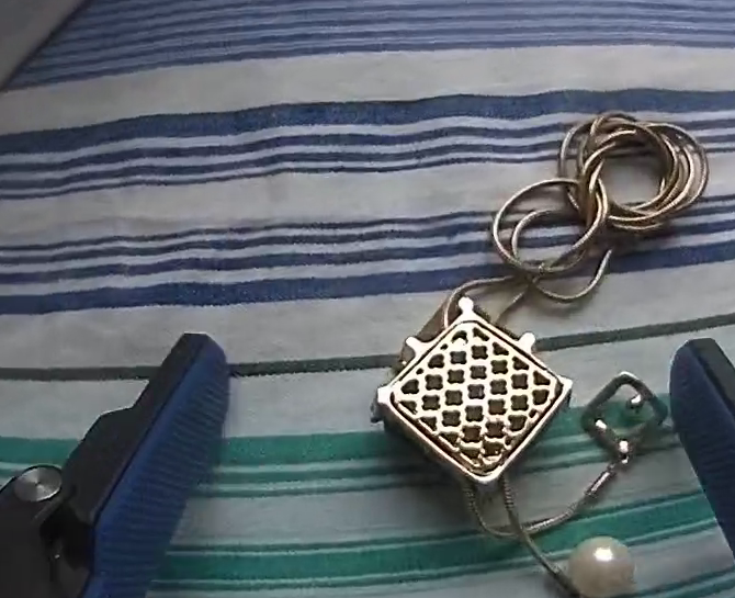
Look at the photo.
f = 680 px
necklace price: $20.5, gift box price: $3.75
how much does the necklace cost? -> $20.5
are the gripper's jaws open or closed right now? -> they're open
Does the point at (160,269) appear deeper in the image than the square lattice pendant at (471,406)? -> Yes.
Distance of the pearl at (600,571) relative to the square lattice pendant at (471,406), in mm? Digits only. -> 36
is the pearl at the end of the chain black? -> no, the pearl is a creamy white.
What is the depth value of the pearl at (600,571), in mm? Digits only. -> 102
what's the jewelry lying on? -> it's lying on a striped cloth in white, blue and green.
